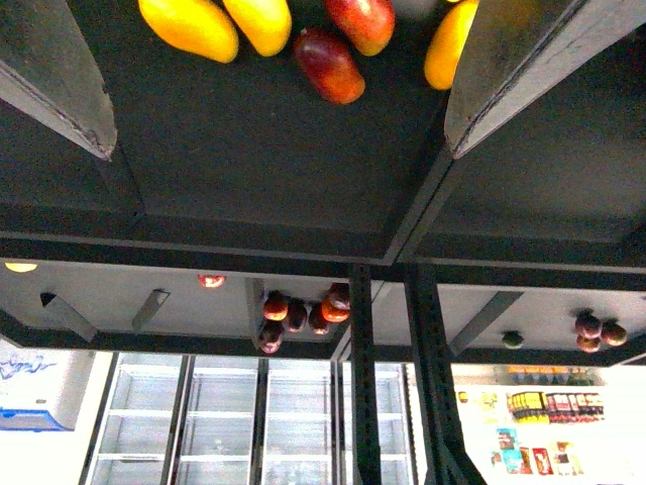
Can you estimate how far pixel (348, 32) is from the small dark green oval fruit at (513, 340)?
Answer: 137.1 cm
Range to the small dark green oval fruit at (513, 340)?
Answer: 148.6 cm
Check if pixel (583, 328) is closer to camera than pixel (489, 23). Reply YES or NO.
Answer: NO
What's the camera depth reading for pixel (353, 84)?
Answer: 52.5 cm
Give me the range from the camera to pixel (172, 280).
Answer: 109.1 cm
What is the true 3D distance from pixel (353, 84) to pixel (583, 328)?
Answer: 126.1 cm
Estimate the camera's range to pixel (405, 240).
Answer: 84.6 cm
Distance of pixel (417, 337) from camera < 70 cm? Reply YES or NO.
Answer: NO
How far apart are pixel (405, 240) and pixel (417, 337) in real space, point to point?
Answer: 21.5 cm
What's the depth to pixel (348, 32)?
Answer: 47.0 cm
